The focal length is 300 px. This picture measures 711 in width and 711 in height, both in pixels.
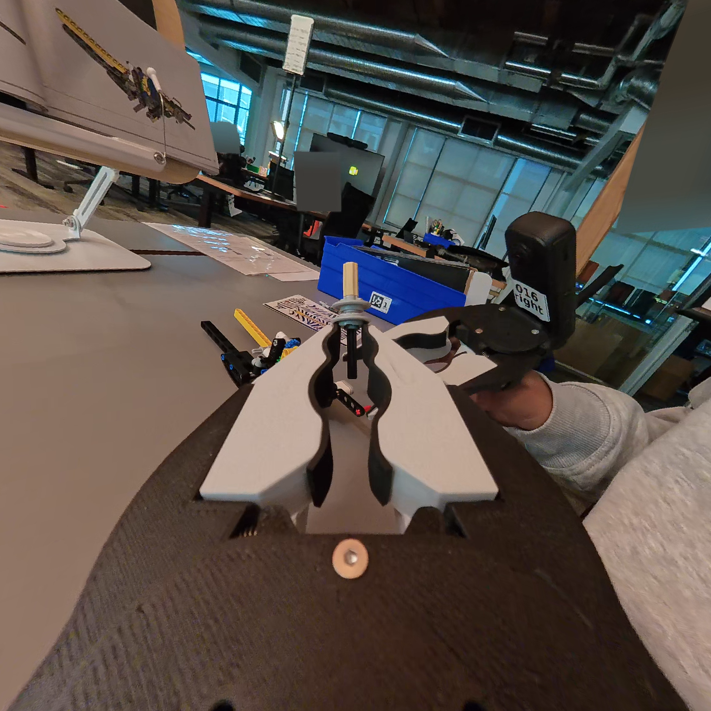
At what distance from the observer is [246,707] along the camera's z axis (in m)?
0.037

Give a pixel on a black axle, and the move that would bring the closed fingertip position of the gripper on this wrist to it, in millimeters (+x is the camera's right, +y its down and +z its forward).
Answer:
[351,356], offset (-2, 15, -8)

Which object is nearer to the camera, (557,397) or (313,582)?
(313,582)

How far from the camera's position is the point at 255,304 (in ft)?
1.426

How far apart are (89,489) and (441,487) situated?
0.182 m

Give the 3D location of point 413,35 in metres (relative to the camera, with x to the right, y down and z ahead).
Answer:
(0.721, -4.005, 3.736)

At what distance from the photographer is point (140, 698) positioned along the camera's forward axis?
0.037 m

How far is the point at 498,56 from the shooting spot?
140.40 inches

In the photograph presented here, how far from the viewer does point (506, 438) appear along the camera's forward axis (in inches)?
3.04

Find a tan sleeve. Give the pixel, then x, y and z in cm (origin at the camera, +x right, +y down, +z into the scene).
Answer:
(350, 283), at (-0.3, -3.4, 14.2)

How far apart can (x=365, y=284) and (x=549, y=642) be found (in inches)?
21.56

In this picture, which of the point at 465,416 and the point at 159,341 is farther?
the point at 159,341

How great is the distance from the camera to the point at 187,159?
37.5cm

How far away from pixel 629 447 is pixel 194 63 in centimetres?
65.3

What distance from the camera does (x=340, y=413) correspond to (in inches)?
10.94

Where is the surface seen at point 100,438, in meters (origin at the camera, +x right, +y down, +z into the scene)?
(-0.152, 0.049, 0.178)

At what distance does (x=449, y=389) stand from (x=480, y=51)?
531.9cm

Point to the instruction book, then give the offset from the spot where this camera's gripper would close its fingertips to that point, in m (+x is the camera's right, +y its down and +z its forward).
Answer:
(115, 84), offset (-0.243, -0.260, 0.150)

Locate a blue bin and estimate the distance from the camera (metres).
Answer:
[384, 286], 0.547 metres

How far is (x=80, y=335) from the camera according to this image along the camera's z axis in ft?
0.821

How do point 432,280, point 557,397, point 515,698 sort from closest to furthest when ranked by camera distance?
point 515,698 < point 557,397 < point 432,280
